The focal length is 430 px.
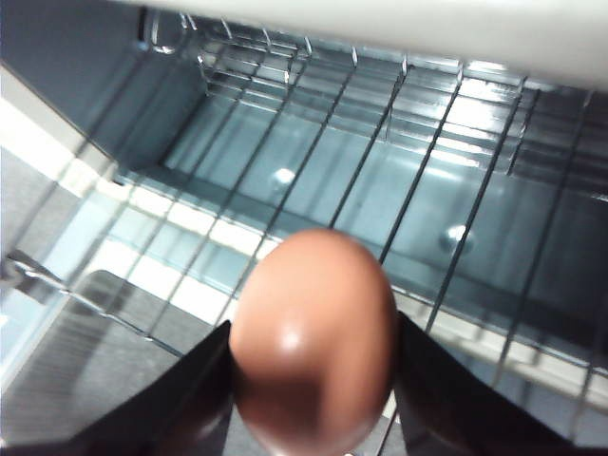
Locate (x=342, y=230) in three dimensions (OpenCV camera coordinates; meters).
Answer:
(0.016, 0.002, 0.225)

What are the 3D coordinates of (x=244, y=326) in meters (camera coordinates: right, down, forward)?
(-0.016, 0.023, 0.100)

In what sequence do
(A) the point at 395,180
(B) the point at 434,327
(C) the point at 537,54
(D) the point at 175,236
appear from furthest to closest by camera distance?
(D) the point at 175,236 → (A) the point at 395,180 → (B) the point at 434,327 → (C) the point at 537,54

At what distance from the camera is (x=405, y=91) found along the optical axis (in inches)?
9.31

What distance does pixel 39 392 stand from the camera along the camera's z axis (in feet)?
0.797

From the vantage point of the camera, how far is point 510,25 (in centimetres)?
7.8

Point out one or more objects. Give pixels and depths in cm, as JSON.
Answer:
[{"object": "rack", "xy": [417, 161], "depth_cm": 23.0}]

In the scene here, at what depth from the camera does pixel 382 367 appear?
0.313 feet

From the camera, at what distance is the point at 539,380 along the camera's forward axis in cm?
17.0

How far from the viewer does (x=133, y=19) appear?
230mm

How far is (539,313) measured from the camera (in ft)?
0.598

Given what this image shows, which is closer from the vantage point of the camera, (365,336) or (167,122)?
(365,336)

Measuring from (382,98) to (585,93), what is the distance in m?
0.100

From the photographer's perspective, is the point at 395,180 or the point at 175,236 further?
the point at 175,236

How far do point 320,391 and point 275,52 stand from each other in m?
0.228

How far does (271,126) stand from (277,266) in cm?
17.1

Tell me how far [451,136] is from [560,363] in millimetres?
119

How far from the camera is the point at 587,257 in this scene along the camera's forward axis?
0.619 ft
